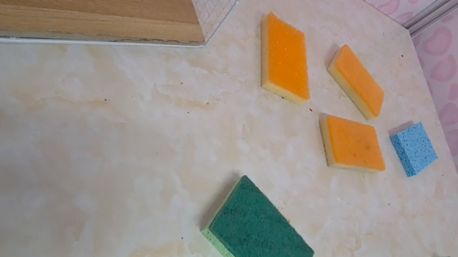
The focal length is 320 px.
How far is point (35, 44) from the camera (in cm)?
26.9
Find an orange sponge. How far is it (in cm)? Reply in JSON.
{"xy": [284, 62], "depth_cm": 43.5}
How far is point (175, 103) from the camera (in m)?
0.33
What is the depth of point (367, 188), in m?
0.48
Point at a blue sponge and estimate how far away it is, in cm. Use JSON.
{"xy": [413, 144], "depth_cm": 58.8}
